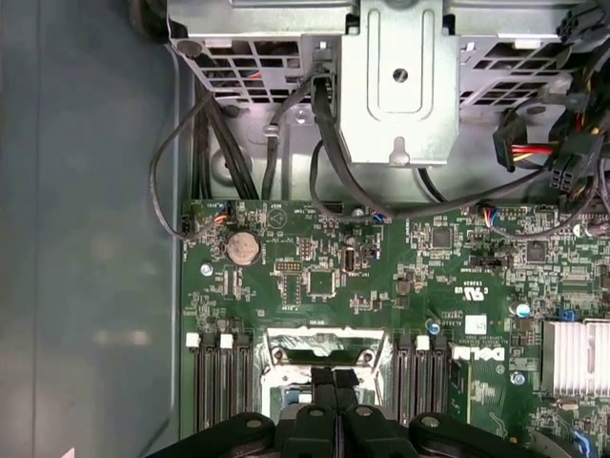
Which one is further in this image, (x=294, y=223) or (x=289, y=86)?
(x=294, y=223)

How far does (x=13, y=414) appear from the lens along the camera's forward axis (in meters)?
0.110

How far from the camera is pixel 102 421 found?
0.157m

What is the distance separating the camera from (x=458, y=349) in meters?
0.213

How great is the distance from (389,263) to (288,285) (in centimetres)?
6.4

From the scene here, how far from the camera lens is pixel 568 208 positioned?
224 millimetres

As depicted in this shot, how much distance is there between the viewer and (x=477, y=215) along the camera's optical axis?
0.232 meters

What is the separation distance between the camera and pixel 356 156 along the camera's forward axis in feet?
0.500

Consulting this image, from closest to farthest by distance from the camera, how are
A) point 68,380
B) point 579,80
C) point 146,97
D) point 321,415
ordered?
point 321,415, point 68,380, point 579,80, point 146,97

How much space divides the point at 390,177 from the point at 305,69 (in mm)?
93

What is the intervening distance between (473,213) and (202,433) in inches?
7.79

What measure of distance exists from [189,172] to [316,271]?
0.107 metres

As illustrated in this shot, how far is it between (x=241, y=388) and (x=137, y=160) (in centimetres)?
14.9

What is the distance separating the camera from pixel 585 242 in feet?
0.753

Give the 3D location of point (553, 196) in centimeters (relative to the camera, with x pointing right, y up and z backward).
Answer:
(16.1, 2.4, -24.1)

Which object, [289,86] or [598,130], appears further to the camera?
[289,86]

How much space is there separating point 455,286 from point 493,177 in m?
0.076

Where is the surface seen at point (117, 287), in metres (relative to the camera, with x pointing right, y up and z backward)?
(-0.084, -0.024, -0.168)

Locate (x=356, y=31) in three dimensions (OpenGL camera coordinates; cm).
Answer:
(2.2, 8.4, -15.5)

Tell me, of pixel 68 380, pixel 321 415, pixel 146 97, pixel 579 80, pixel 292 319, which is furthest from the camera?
pixel 292 319

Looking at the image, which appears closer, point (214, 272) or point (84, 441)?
point (84, 441)

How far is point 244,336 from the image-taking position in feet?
0.748

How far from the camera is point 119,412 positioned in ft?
0.562
